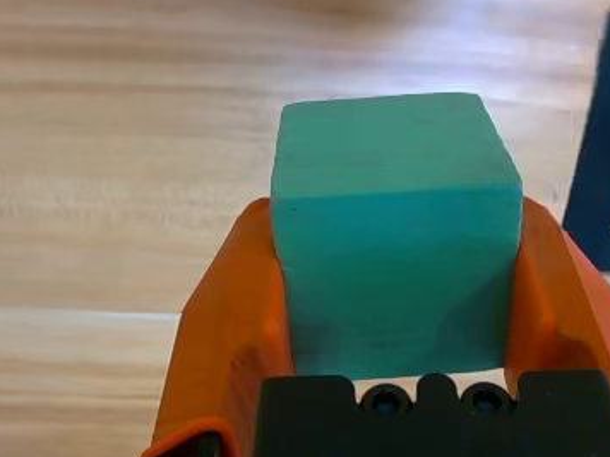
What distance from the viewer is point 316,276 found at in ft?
0.380

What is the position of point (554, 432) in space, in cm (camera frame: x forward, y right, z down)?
(7.3, 2.7, 2.2)

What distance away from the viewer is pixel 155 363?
11.48 inches

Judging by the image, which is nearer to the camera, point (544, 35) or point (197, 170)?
point (544, 35)

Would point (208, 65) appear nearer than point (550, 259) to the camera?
No

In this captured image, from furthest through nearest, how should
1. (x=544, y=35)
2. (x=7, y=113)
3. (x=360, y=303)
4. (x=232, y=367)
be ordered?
(x=7, y=113)
(x=544, y=35)
(x=360, y=303)
(x=232, y=367)

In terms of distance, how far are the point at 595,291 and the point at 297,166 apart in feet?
0.173

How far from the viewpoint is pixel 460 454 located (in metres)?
0.071

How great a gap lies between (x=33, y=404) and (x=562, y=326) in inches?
10.54

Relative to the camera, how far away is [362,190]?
10.8 centimetres

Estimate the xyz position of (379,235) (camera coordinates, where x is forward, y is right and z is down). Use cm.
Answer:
(11.1, 1.2, 0.1)

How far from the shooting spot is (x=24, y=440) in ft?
1.045

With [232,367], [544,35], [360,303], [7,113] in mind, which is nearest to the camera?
[232,367]

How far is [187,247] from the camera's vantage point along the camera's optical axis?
0.853 ft

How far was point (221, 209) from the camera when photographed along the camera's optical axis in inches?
9.87

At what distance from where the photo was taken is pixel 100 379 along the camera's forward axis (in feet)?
0.975

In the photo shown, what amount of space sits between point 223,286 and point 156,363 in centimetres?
19.3

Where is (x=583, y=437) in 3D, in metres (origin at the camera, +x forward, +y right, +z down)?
(0.072, 0.030, 0.022)

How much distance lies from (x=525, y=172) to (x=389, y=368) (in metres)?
0.136

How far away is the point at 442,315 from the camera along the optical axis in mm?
119

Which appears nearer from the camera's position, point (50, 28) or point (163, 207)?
point (50, 28)

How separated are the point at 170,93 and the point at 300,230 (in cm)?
13.3
